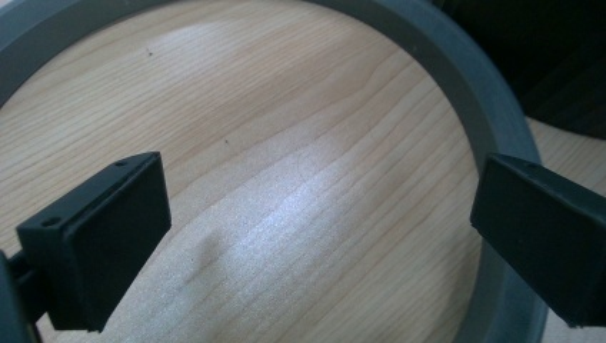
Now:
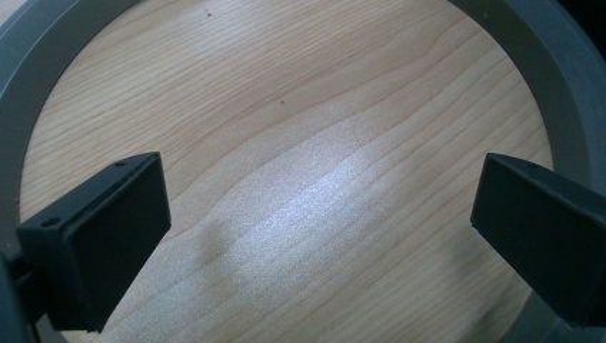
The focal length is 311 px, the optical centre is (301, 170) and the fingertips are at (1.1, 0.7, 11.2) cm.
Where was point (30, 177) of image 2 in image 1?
out of view
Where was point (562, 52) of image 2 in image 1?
[479, 85]
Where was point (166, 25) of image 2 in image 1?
[106, 65]
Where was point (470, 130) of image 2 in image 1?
[407, 159]
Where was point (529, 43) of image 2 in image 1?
[453, 75]
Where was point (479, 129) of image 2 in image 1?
[415, 157]
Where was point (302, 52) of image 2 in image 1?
[245, 89]
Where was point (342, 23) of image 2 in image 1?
[283, 59]
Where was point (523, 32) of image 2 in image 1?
[447, 64]
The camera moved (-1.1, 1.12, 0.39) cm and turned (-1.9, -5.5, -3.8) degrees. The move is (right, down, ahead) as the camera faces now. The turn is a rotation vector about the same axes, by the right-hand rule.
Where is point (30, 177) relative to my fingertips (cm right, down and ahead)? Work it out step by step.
Same point in image 1: out of view, so can't triangulate
Depth by eye ~ 12.8 cm
Right of the camera = (x - centre x) * depth / focal length = (30 - 301) * 12.8 / 311 = -11.2 cm
Down from the camera = (y - centre y) * depth / focal length = (177 - 170) * 12.8 / 311 = 0.3 cm
From the fingertips = (right, down, depth) - fingertips = (-11.2, 0.3, 12.8) - (1.1, 0.7, 11.2) = (-12.3, -0.4, 1.6) cm
Would closing now pinch that exact spot? no
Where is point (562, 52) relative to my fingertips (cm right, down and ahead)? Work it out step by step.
Same point in image 1: (479, 85)
Lens distortion: small
Corrected for the turn = (479, 85) rotated by (1.9, 5.5, 3.8) degrees = (529, 82)
Parallax in x = 529 - 562 = -33 px
Pixels from centre = 529 - 301 = 228 px
Depth = (focal length * move right - pixels from centre * move ahead) / parallax = (311 * (-1.1) - 228 * 0.39) / (-33) = (-342.1 - 88.92) / (-33) = -431.02 / (-33) = 13.1 cm
Right of the camera ~ 11.1 cm
Down from the camera ~ -5.1 cm
From the fingertips = (right, down, depth) - fingertips = (11.1, -5.1, 13.1) - (1.1, 0.7, 11.2) = (10.0, -5.8, 1.9) cm
Would closing now pinch that exact spot? no
